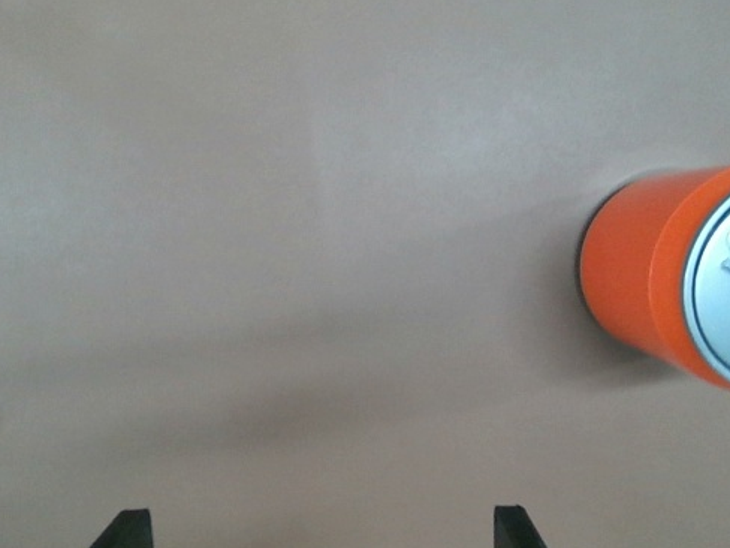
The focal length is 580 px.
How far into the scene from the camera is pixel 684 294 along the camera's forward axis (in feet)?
1.354

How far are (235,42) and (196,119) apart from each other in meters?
0.087

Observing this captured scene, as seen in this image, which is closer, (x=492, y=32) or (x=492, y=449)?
(x=492, y=32)

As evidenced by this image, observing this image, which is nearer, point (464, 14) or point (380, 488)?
point (464, 14)

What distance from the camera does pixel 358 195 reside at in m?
0.615

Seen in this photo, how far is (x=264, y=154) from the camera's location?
2.017 feet

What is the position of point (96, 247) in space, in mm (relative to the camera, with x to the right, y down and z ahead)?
(-295, -28, 634)

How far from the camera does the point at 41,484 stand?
66.8 cm

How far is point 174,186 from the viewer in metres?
0.623

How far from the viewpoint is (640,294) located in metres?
0.471

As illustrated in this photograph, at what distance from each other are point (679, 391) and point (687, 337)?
9.50 inches

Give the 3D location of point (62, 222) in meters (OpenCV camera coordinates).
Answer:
(-0.332, -0.056, 0.633)

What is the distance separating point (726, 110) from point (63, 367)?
0.760m

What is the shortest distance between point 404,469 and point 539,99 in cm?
42.2

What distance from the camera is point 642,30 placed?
58.4cm

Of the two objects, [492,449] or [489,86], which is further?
[492,449]

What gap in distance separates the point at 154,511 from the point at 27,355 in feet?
0.762

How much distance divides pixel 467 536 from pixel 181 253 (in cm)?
45.4

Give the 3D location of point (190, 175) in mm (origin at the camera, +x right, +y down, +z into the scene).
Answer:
(-186, -104, 621)

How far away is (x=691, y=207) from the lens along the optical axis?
0.430 m

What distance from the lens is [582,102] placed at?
0.594m
